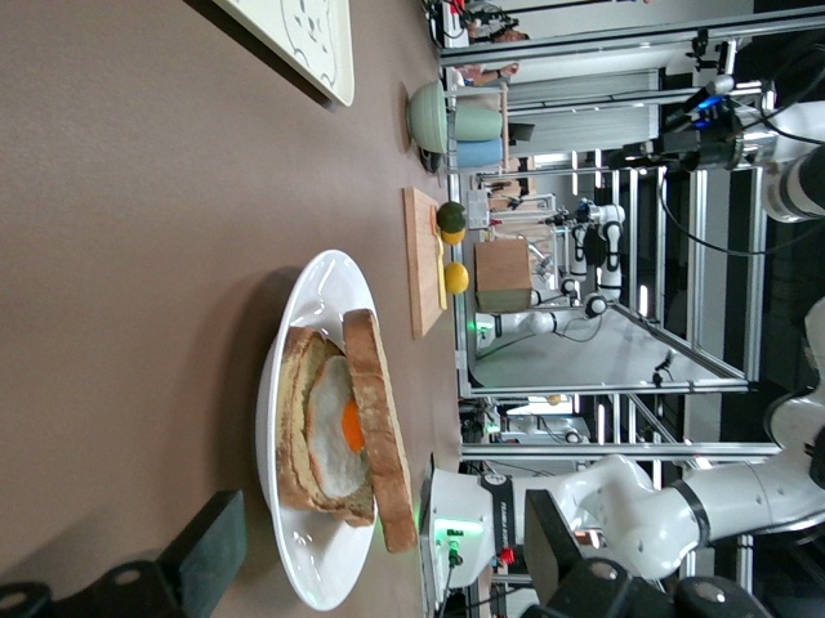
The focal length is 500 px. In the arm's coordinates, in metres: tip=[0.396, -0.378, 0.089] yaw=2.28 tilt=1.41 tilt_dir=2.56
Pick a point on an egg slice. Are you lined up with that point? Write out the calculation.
Egg slice: pixel (333, 430)
Going straight down, the gripper lands at: (130, 498)
Offset right in the image ≈ 0.134 m
Offset up in the image ≈ 0.019 m
Image right, in the arm's axes = (cos(yaw), sin(yaw)) = (cos(2.28), sin(2.28)) = (-0.651, 0.759)
Image up, in the arm's axes = (-sin(yaw), cos(yaw)) = (-0.759, -0.651)
Move = offset right * image right + offset up * image up = 0.134 * (-0.651, 0.759) + 0.019 * (-0.759, -0.651) = (-0.102, 0.089) m
Goal = tip + move = (0.396, -0.378) + (-0.102, 0.089) = (0.294, -0.289) m
Length of the move = sqrt((-0.102)^2 + 0.089^2) = 0.135 m
Lined up (within 0.02 m)? 0.135 >= 0.02, so no
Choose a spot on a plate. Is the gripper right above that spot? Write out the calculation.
Plate: pixel (322, 550)
Going straight down, the gripper lands at: (130, 498)
Offset right in the image ≈ 0.151 m
Offset up in the image ≈ -0.056 m
Image right, in the arm's axes = (cos(yaw), sin(yaw)) = (cos(2.28), sin(2.28)) = (-0.651, 0.759)
Image up, in the arm's axes = (-sin(yaw), cos(yaw)) = (-0.759, -0.651)
Move = offset right * image right + offset up * image up = 0.151 * (-0.651, 0.759) + (-0.056) * (-0.759, -0.651) = (-0.056, 0.151) m
Goal = tip + move = (0.396, -0.378) + (-0.056, 0.151) = (0.340, -0.227) m
Length of the move = sqrt((-0.056)^2 + 0.151^2) = 0.161 m
Lined up (within 0.02 m)? 0.161 >= 0.02, so no
